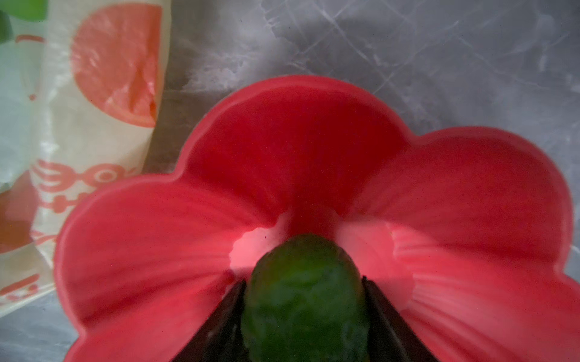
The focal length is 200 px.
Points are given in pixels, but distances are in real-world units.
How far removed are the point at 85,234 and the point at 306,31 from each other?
131mm

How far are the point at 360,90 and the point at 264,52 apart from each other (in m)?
0.07

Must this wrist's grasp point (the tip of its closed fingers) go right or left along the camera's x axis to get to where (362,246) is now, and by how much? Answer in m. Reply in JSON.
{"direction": "right", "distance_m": 0.043}

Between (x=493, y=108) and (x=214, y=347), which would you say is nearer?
(x=214, y=347)

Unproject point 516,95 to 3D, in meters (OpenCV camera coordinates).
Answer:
(0.124, -0.043, 0.115)

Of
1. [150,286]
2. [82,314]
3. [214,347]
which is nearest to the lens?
[214,347]

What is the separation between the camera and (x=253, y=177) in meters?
0.10

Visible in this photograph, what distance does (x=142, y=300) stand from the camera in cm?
10.8

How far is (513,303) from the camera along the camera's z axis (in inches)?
4.25

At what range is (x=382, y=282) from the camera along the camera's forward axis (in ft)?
0.47

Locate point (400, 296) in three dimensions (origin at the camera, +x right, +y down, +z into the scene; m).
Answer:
(0.074, 0.081, 0.147)

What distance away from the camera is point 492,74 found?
0.11 m

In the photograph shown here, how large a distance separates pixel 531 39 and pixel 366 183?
0.11 metres

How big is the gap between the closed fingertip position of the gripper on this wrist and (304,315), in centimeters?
2.8

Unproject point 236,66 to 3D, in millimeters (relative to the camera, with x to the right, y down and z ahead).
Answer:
(-34, -57, 111)

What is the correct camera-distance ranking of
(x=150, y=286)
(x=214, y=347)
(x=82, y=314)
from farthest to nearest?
1. (x=150, y=286)
2. (x=82, y=314)
3. (x=214, y=347)

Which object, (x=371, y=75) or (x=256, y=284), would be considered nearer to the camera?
(x=256, y=284)

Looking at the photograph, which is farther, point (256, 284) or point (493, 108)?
point (493, 108)

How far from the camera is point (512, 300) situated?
10.8 centimetres

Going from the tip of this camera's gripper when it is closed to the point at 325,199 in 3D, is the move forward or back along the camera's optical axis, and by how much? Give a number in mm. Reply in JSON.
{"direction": "forward", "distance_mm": 33}

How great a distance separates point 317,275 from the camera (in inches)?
2.90

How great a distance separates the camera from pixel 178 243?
11.2cm

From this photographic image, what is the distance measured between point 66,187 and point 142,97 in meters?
0.04

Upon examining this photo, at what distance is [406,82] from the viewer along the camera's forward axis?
114 mm

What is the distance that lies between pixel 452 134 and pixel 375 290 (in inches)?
2.39

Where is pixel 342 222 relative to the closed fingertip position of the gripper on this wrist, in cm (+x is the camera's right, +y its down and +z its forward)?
(2.8, -2.3, 3.8)

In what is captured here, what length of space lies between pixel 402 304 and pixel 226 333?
0.13m
